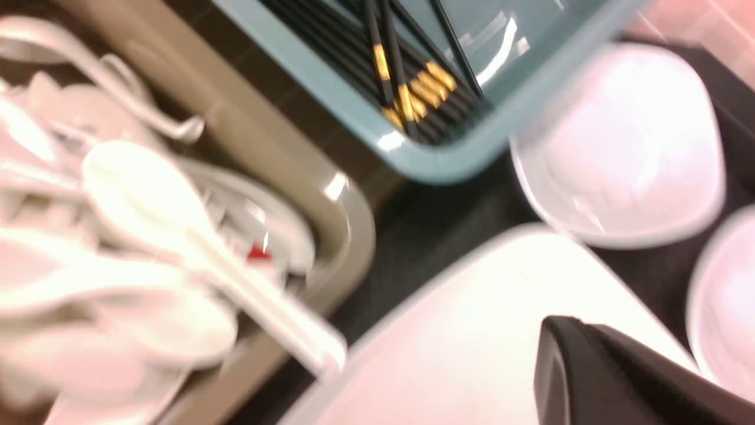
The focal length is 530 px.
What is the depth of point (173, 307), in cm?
26.4
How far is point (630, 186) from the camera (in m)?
0.343
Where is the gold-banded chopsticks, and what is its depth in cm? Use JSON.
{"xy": [407, 100], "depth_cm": 32.5}
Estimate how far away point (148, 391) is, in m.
0.257
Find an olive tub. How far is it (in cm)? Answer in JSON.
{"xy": [354, 224], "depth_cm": 24.3}
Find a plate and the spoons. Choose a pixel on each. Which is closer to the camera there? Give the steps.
Plate: pixel (459, 330), depth ≈ 31.4 cm
Spoons: pixel (147, 201), depth ≈ 26.1 cm
Comparison: 26.1 < 31.4
Answer: spoons
